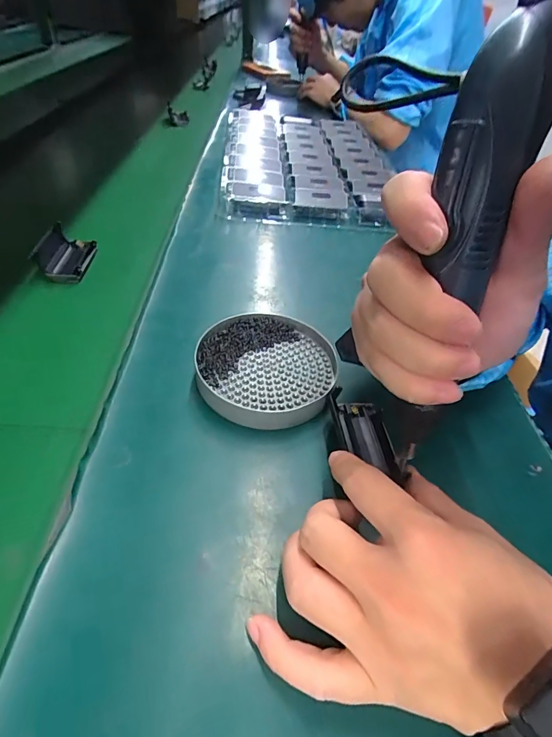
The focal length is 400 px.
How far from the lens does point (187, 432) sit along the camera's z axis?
0.945ft

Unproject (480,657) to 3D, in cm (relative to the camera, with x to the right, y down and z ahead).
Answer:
(8.3, 11.7, 16.2)

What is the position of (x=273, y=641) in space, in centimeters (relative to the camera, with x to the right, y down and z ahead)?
(-0.1, 13.1, 19.2)

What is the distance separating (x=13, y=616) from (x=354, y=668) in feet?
0.56

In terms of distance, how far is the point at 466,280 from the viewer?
183mm

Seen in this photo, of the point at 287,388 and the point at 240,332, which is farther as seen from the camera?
the point at 240,332

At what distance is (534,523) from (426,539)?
0.16m

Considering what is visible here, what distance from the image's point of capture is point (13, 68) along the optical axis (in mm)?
1103

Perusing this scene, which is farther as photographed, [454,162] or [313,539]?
[313,539]

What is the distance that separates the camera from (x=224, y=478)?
268 millimetres

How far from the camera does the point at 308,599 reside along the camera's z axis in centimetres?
18.7

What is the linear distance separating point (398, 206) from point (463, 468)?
0.739 feet

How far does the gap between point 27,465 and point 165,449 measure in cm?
9.3

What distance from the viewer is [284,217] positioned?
21.86 inches

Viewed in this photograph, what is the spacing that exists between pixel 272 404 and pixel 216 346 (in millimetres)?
72

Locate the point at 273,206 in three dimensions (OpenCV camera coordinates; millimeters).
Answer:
(-4, -222, 550)

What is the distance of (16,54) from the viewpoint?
115.0cm

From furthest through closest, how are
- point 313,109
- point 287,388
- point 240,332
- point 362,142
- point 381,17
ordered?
point 313,109
point 381,17
point 362,142
point 240,332
point 287,388

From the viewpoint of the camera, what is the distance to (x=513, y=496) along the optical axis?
295mm

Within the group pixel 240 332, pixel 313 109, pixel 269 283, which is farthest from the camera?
pixel 313 109

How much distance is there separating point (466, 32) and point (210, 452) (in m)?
1.03

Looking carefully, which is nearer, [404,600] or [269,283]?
[404,600]

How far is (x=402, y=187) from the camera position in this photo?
18.3 cm
